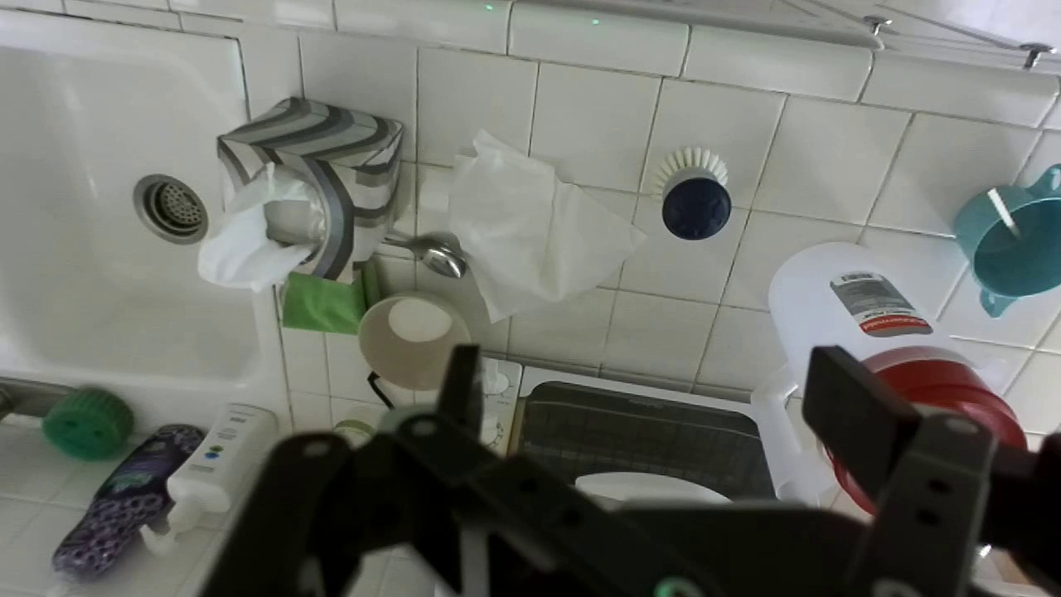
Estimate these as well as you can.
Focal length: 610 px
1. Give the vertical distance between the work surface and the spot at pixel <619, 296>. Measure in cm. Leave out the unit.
0.0
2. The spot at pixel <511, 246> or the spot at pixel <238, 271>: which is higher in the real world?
spot at pixel <238, 271>
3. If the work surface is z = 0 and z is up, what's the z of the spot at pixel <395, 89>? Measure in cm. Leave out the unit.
0.0
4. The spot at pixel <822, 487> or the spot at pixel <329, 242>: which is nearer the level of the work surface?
spot at pixel <329, 242>
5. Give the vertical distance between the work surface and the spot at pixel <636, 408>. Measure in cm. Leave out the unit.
6.3
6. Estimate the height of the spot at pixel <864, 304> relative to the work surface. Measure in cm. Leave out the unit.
12.5
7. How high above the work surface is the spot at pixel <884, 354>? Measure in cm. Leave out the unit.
19.2
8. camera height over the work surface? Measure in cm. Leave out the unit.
58.4
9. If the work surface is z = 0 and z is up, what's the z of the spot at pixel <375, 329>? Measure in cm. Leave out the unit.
4.9
